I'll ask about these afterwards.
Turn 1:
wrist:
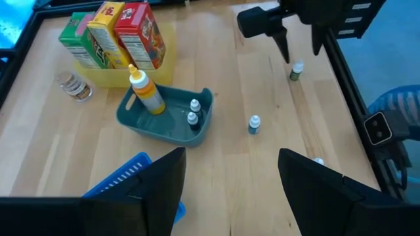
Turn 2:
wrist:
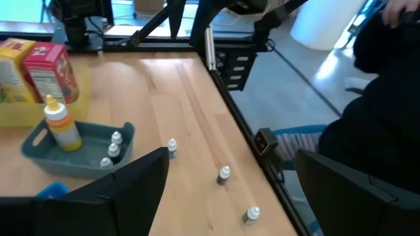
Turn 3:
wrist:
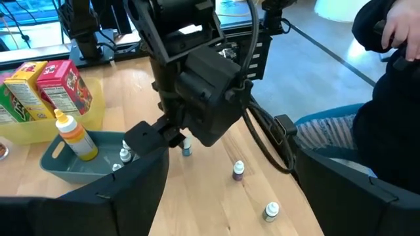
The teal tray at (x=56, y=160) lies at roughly 0.370m from the camera.
